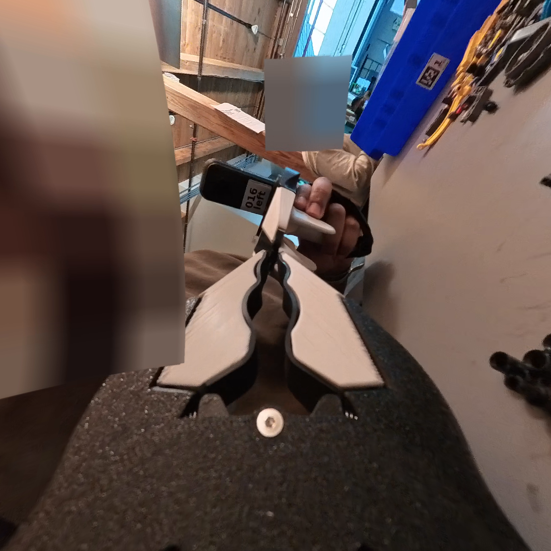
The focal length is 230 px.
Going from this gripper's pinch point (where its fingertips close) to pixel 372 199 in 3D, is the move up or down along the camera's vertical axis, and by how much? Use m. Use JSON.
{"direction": "up", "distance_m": 0.149}

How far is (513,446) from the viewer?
0.078 meters

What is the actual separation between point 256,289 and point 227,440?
61 millimetres

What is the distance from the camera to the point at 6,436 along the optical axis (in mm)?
162

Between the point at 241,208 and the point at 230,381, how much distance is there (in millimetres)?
247

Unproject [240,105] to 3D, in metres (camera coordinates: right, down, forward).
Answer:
(-0.704, -3.381, 4.589)

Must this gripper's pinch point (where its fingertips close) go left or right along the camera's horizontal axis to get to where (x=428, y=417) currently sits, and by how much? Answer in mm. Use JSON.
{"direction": "right", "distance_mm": 38}

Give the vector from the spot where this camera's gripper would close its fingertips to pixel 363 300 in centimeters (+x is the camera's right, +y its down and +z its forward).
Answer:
(10.1, 4.3, 11.2)

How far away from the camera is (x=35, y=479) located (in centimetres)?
15.4

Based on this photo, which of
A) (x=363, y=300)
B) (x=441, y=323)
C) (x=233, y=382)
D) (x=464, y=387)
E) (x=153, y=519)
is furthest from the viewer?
(x=363, y=300)

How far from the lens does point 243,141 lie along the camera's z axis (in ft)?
6.006

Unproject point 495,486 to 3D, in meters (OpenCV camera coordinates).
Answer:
(0.074, 0.071, 0.078)

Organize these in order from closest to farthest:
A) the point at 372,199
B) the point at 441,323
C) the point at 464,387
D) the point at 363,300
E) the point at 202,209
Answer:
the point at 464,387
the point at 441,323
the point at 363,300
the point at 372,199
the point at 202,209

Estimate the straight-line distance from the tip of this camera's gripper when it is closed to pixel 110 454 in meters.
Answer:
0.121

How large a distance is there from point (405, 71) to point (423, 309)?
45.4cm

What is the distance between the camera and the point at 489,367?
0.098m

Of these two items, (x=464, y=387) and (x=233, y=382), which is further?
(x=464, y=387)

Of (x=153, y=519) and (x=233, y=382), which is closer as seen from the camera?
(x=153, y=519)

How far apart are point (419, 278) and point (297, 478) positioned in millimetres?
177

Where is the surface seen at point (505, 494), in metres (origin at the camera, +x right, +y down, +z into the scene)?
(0.074, 0.070, 0.074)

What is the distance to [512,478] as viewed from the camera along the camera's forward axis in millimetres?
74

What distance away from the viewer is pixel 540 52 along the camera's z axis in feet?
0.526

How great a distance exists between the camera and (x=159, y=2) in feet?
6.087

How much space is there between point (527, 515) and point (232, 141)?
2179 mm

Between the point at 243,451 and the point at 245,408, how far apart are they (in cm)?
17.8

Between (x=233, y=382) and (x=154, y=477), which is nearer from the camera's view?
(x=154, y=477)

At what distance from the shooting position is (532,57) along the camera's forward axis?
0.534 ft
